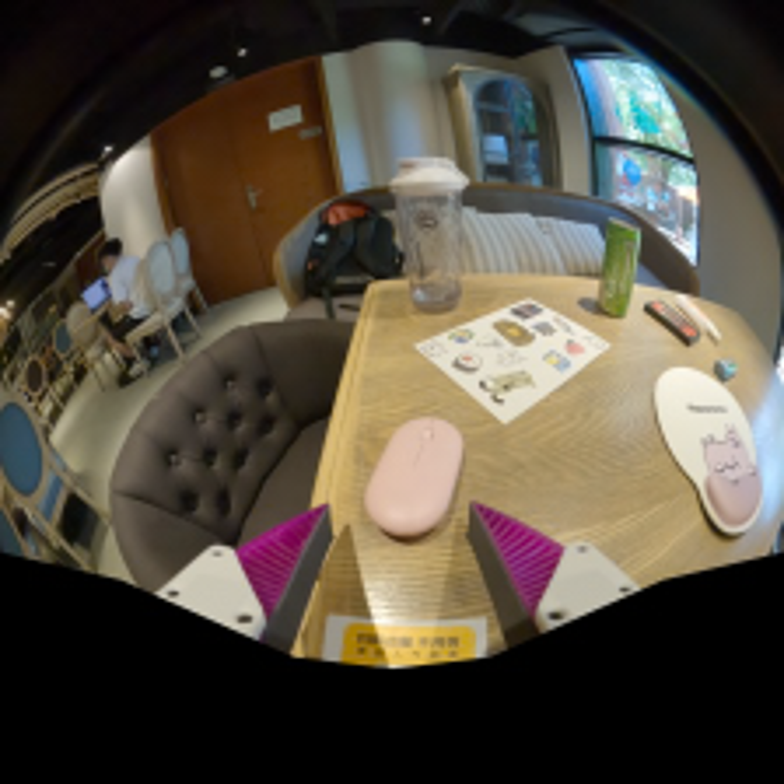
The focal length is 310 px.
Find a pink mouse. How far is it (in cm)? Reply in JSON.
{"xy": [411, 491], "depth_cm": 20.8}
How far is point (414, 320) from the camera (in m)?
0.416
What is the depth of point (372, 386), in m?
0.324
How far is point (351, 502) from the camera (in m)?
0.226
